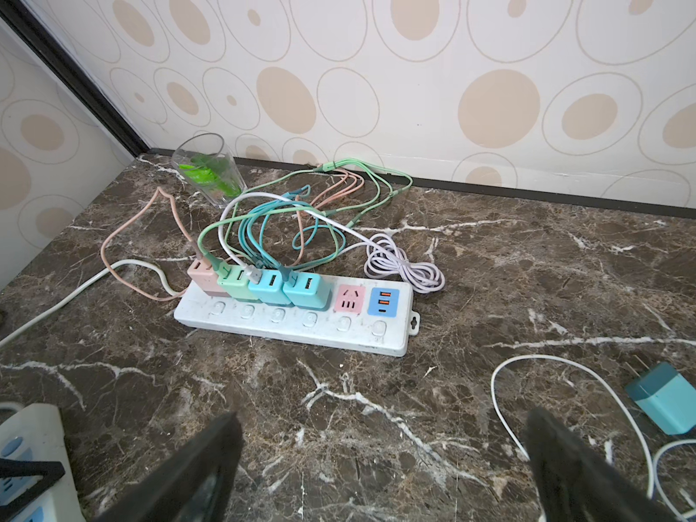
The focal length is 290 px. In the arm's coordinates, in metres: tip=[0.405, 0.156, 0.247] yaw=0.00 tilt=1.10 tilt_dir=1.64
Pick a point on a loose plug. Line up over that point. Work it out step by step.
Loose plug: at (669, 400)
Spot straight below the gripper: (415, 468)
Offset right in the image ≈ 0.231 m
Offset up in the image ≈ 0.047 m
Image right, in the arm's axes = (cos(yaw), sin(yaw)) = (cos(0.00), sin(0.00)) = (1.000, 0.000)
Image up, in the arm's axes = (-sin(yaw), cos(yaw)) = (0.000, 1.000)
Move = offset right × image right + offset up × image up = 0.231 × (1.000, 0.000) + 0.047 × (0.000, 1.000) = (0.231, 0.047) m
New position = tip + move = (0.405, 0.156) + (0.231, 0.047) = (0.636, 0.203) m
Distance to move = √(0.231² + 0.047²) = 0.236 m
Lined up to begin with (within 0.02 m)? 0.236 ≥ 0.02, so no
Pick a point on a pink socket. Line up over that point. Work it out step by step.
Pink socket: at (349, 299)
Spot straight below the gripper: (415, 468)
Offset right in the image ≈ -0.069 m
Offset up in the image ≈ 0.158 m
Image right, in the arm's axes = (cos(yaw), sin(yaw)) = (cos(0.00), sin(0.00)) = (1.000, 0.000)
Image up, in the arm's axes = (-sin(yaw), cos(yaw)) = (0.000, 1.000)
Move = offset right × image right + offset up × image up = -0.069 × (1.000, 0.000) + 0.158 × (0.000, 1.000) = (-0.069, 0.158) m
New position = tip + move = (0.405, 0.156) + (-0.069, 0.158) = (0.336, 0.314) m
Distance to move = √((-0.069)² + 0.158²) = 0.172 m
Lined up to begin with (within 0.02 m)? 0.172 ≥ 0.02, so no
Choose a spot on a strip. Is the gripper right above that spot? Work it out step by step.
Strip: at (291, 323)
Spot straight below the gripper: (415, 468)
Offset right in the image ≈ -0.136 m
Offset up in the image ≈ 0.132 m
Image right, in the arm's axes = (cos(yaw), sin(yaw)) = (cos(0.00), sin(0.00)) = (1.000, 0.000)
Image up, in the arm's axes = (-sin(yaw), cos(yaw)) = (0.000, 1.000)
Move = offset right × image right + offset up × image up = -0.136 × (1.000, 0.000) + 0.132 × (0.000, 1.000) = (-0.136, 0.132) m
New position = tip + move = (0.405, 0.156) + (-0.136, 0.132) = (0.269, 0.288) m
Distance to move = √((-0.136)² + 0.132²) = 0.190 m
Lined up (within 0.02 m)? 0.190 ≥ 0.02, so no
